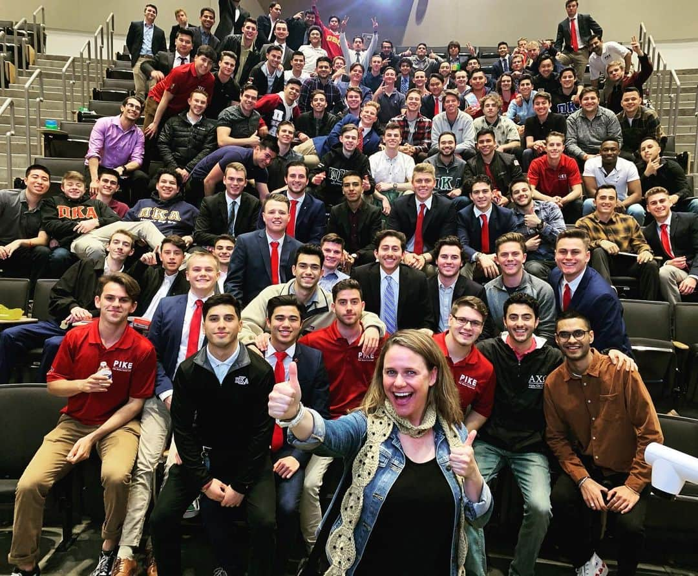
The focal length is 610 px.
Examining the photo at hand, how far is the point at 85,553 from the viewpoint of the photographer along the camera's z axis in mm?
2867

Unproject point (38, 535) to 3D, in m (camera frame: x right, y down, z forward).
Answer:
(-1.34, 1.06, 2.62)

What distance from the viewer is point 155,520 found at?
2525mm

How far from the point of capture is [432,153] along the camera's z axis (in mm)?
5930

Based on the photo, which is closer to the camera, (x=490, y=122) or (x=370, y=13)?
(x=490, y=122)

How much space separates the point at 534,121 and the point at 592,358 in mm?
4209

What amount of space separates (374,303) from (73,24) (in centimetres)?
993

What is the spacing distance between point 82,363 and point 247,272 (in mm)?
1310

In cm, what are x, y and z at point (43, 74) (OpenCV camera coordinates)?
(-412, -288, 822)

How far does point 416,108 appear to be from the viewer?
6375mm

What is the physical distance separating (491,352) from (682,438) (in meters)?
0.96

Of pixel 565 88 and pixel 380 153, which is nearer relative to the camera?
pixel 380 153

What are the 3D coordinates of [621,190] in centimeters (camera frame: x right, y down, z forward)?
(245, -87, 546)

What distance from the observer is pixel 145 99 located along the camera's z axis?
7285mm

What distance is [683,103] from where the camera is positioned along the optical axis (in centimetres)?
849

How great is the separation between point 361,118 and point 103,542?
4.37 metres

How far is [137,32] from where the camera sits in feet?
27.2

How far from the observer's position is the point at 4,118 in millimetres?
7262

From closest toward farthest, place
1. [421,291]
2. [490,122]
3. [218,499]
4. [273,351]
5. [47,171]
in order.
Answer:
[218,499] → [273,351] → [421,291] → [47,171] → [490,122]

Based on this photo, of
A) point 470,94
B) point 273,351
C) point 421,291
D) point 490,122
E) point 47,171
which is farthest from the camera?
point 470,94

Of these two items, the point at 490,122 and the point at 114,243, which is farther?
the point at 490,122

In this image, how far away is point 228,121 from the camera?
586cm

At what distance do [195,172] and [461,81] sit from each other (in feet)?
13.0
